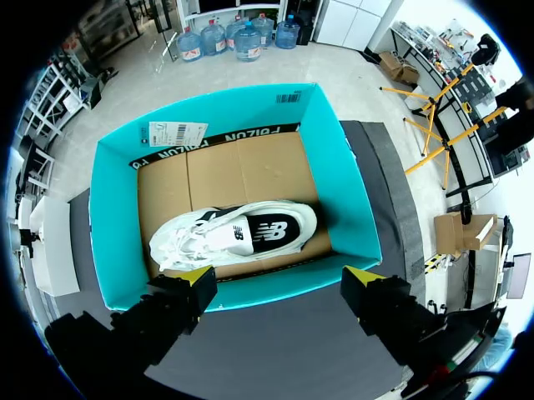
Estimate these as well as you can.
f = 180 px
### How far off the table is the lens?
About 33.5 cm

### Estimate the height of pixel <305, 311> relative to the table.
About 0.0 cm

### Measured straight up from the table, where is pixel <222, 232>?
About 9.3 cm

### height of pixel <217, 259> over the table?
About 9.2 cm

